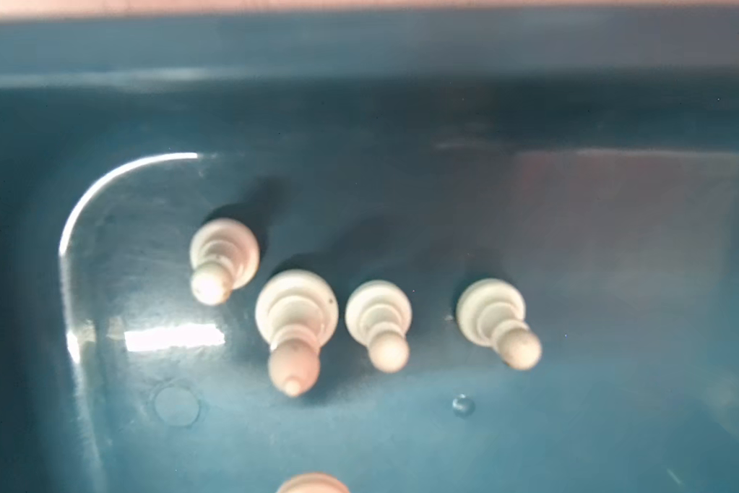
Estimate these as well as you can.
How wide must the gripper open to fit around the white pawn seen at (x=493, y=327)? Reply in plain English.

My estimate is 2.2 cm.

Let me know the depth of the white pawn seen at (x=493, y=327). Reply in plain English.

Close to 11.3 cm.

